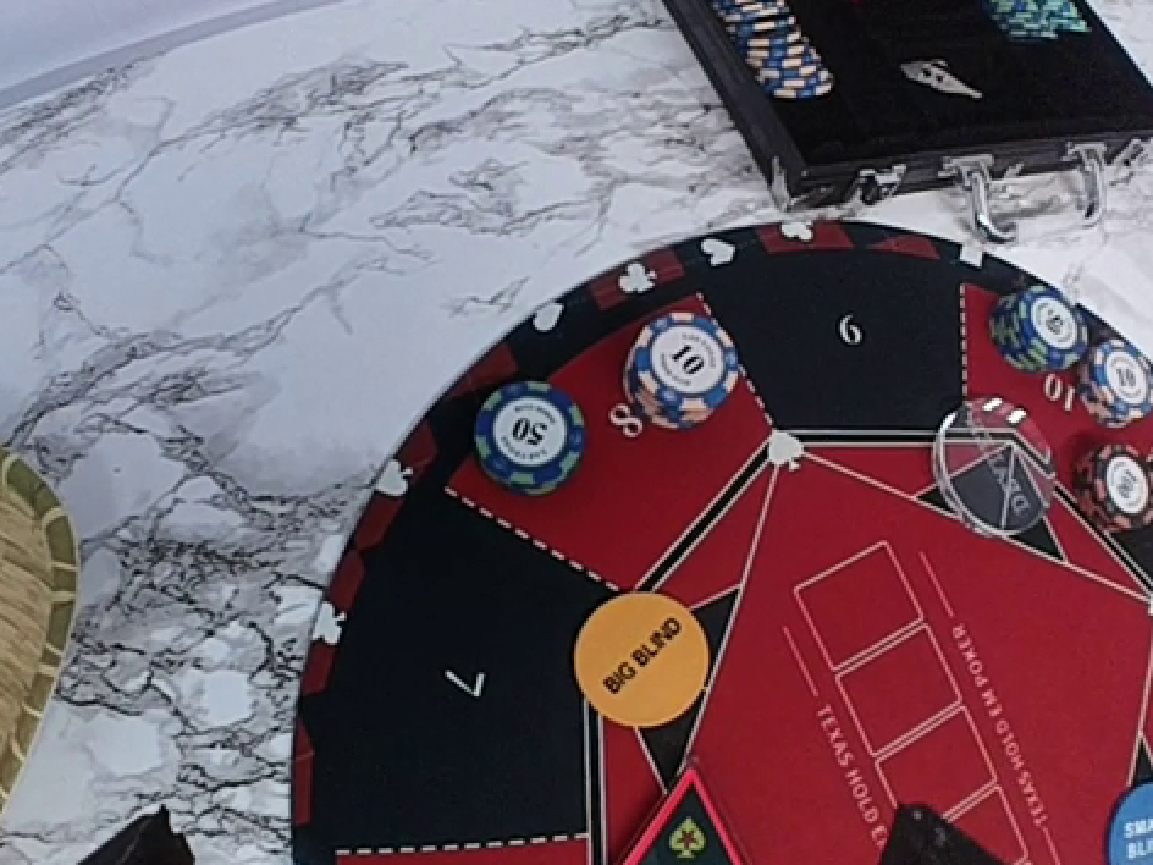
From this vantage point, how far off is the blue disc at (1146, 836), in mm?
258 mm.
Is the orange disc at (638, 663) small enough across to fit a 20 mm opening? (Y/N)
N.
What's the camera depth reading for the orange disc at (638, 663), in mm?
285 mm.
